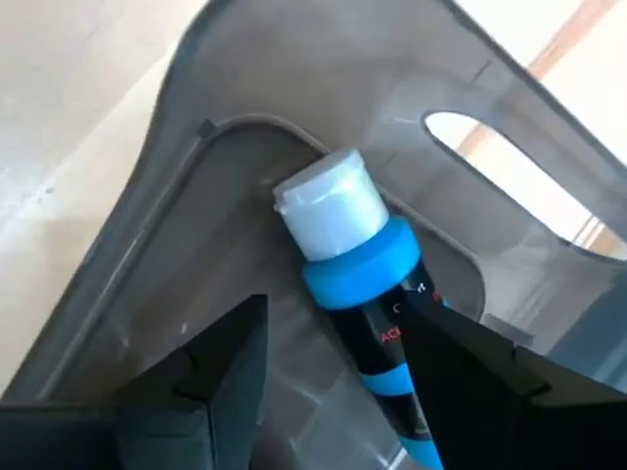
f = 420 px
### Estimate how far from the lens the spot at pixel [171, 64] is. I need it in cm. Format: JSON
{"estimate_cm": 11.8}

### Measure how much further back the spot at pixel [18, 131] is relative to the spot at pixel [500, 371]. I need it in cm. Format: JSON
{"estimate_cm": 4.5}

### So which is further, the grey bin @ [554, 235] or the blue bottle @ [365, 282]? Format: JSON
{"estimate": "grey bin"}

